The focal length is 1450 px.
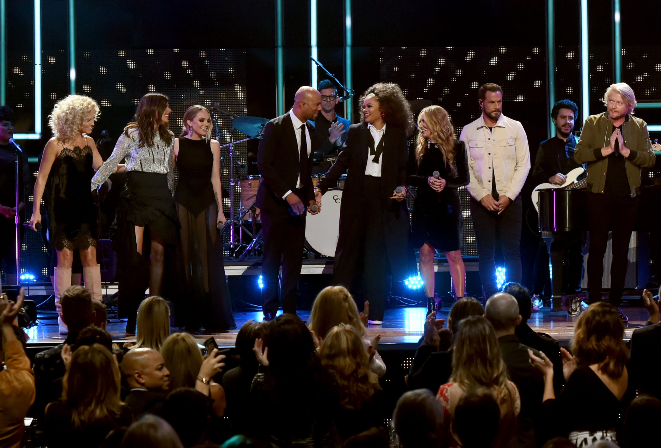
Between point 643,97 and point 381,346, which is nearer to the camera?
point 381,346

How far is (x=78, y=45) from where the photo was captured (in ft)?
59.9

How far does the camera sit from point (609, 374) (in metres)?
6.89

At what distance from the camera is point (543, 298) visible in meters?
15.4

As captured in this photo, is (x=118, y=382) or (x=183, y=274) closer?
(x=118, y=382)

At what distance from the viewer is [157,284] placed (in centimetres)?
1115

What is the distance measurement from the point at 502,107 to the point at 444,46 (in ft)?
3.58

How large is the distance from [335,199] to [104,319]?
8.78 m

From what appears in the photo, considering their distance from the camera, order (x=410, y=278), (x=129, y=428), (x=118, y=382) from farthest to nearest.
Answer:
(x=410, y=278)
(x=118, y=382)
(x=129, y=428)

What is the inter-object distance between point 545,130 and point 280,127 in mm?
7795

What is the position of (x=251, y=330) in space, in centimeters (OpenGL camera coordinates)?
(-40, -54, -734)

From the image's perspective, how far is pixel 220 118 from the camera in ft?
61.8

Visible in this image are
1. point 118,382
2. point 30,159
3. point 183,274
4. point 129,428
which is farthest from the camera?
point 30,159

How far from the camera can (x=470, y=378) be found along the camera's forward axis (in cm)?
627

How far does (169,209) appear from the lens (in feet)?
36.7

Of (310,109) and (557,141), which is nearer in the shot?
(310,109)

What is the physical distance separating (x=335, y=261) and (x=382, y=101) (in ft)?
4.53

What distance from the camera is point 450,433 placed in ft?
20.0

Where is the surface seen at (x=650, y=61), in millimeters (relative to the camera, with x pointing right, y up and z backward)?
(4117, 2089, -18734)

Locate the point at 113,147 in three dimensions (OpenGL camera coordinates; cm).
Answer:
(-271, 95, -1816)

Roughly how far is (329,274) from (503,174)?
4166mm

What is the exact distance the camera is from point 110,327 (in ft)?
39.8

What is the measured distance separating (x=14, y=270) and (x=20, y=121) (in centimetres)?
300
